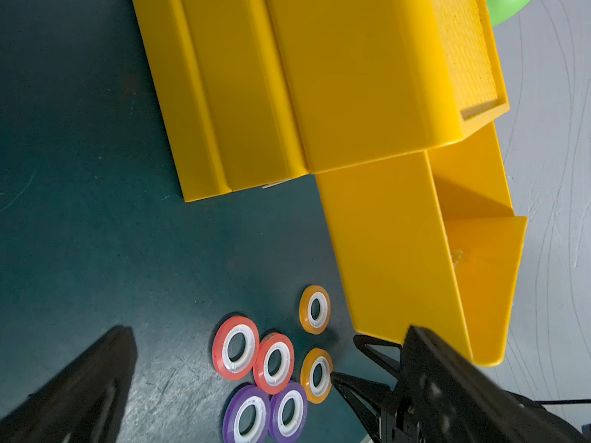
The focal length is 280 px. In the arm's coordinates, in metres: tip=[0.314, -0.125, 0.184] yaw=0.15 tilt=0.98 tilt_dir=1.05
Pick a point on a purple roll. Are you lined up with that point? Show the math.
Purple roll: at (290, 427)
Where the gripper would land if lowered vertically: (121, 297)
Error right in the image ≈ 0.182 m
Error up in the image ≈ -0.139 m
Image right, in the arm's axes = (cos(yaw), sin(yaw)) = (cos(0.15), sin(0.15)) = (0.989, 0.149)
Image up, in the arm's axes = (-sin(yaw), cos(yaw)) = (-0.149, 0.989)
Move = error right * image right + error up * image up = 0.182 * (0.989, 0.149) + (-0.139) * (-0.149, 0.989) = (0.201, -0.110) m
Target = tip + move = (0.314, -0.125) + (0.201, -0.110) = (0.515, -0.235) m
Length of the move = sqrt(0.201^2 + (-0.110)^2) = 0.229 m
Lined up (within 0.02 m)? 0.229 >= 0.02, so no
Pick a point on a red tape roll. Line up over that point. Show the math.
Red tape roll: at (273, 382)
Where the gripper would land if lowered vertically: (121, 297)
Error right in the image ≈ 0.155 m
Error up in the image ≈ -0.090 m
Image right, in the arm's axes = (cos(yaw), sin(yaw)) = (cos(0.15), sin(0.15)) = (0.989, 0.149)
Image up, in the arm's axes = (-sin(yaw), cos(yaw)) = (-0.149, 0.989)
Move = error right * image right + error up * image up = 0.155 * (0.989, 0.149) + (-0.090) * (-0.149, 0.989) = (0.167, -0.066) m
Target = tip + move = (0.314, -0.125) + (0.167, -0.066) = (0.481, -0.191) m
Length of the move = sqrt(0.167^2 + (-0.066)^2) = 0.180 m
Lined up before moving (within 0.02 m)? 0.180 >= 0.02, so no
